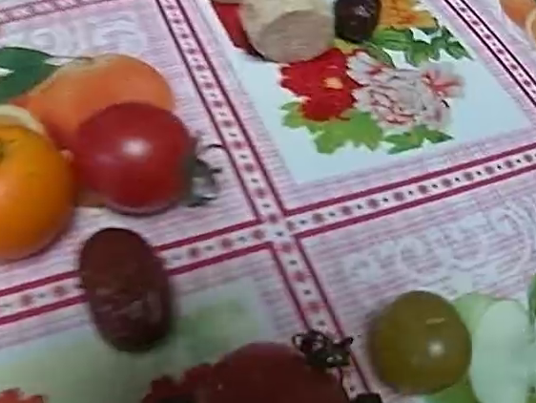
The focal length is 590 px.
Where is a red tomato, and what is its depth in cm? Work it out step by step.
Position in the image: (133, 152)
Edge pixels: (74, 157), (195, 157)
Size in pixels = 195 - 74 = 121 px
True size ~ 3.1 cm
Distance from the camera = focal length * true size / size in pixels = 590 * 3.1 / 121 = 15.1 cm
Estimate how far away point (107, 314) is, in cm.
12.9
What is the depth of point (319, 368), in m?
0.11
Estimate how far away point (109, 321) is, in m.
0.13
